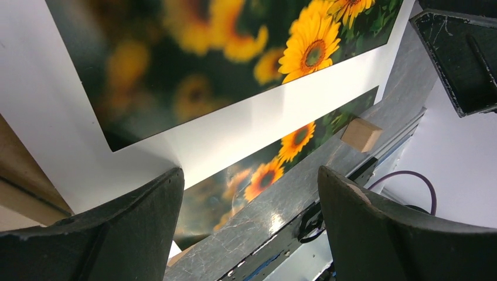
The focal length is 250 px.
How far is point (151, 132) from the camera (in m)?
0.124
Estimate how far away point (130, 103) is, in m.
0.109
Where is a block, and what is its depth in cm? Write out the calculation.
Pixel: (363, 133)
Opposite edges: (347, 127), (375, 142)
Span in pixels = sqrt((375 - 347)**2 + (142 - 127)**2) = 32 px
Actual span ~ 3.6 cm
Distance = focal length * actual span / span in pixels = 250 * 3.6 / 32 = 28.1 cm
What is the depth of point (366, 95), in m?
0.278
